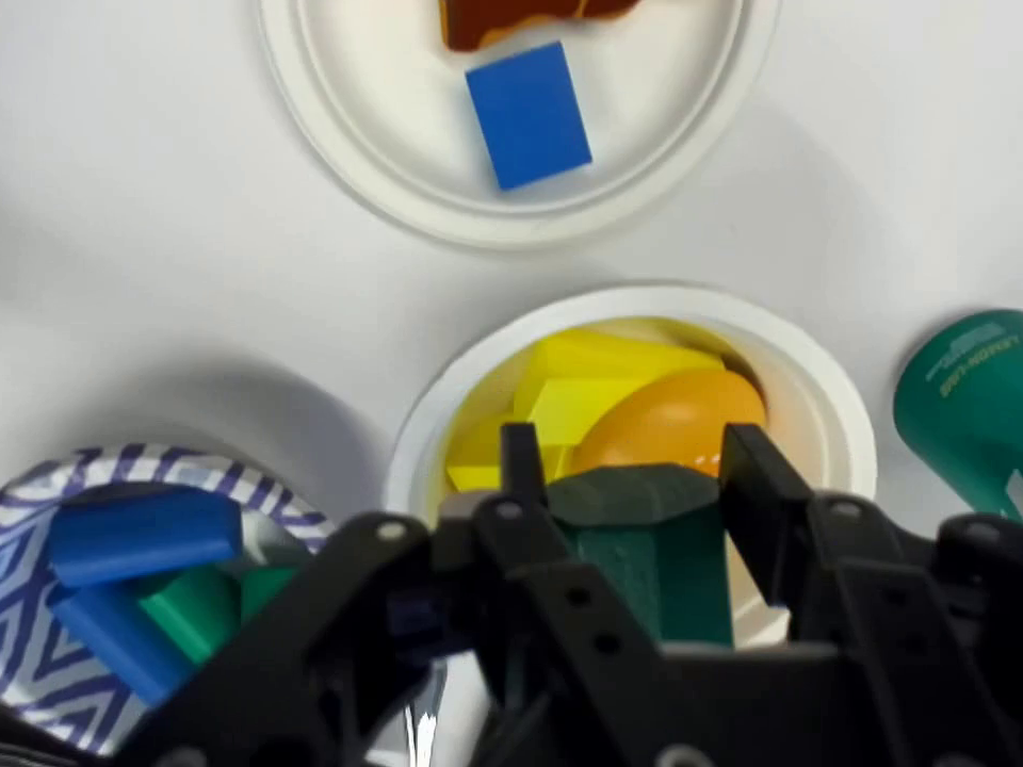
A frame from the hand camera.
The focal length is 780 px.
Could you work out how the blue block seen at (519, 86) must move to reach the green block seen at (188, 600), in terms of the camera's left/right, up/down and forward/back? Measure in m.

left 0.122 m; down 0.172 m; forward 0.054 m

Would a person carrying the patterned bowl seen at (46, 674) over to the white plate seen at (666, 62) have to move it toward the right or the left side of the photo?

right

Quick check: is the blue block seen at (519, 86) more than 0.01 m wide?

yes

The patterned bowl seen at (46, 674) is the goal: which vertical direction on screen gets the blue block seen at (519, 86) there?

down

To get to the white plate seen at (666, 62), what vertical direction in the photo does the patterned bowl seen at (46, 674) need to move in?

up

